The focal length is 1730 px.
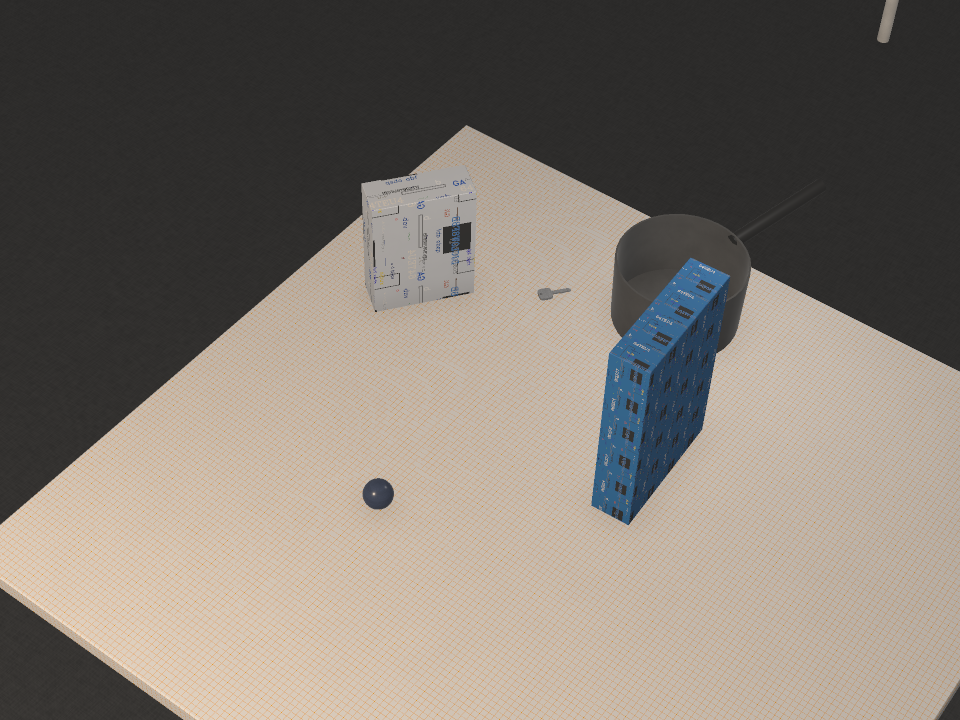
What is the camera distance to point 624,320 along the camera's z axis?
2.560 metres

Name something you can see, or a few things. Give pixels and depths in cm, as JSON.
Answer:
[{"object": "ball", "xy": [378, 493], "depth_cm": 233.5}]

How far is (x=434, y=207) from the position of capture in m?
2.491

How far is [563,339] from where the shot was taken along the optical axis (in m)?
2.587

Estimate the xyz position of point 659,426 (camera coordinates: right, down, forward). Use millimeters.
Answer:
(235, 87, 2270)

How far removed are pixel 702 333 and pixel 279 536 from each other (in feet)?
2.056

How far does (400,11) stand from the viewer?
4.139 meters

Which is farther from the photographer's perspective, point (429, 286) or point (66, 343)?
point (66, 343)

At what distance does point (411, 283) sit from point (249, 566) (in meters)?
0.528

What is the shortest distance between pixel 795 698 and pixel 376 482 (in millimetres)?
618

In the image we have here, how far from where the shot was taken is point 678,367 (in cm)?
222.3

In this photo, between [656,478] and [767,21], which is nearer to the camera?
[656,478]

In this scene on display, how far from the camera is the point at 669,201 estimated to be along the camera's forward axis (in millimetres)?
3712

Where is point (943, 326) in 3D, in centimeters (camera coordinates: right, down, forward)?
(93.1, -6.7, 348.2)

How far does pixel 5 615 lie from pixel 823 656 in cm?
145.9

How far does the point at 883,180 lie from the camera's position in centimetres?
377.3

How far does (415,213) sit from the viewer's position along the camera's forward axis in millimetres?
2489

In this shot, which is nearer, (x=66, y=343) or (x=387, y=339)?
(x=387, y=339)
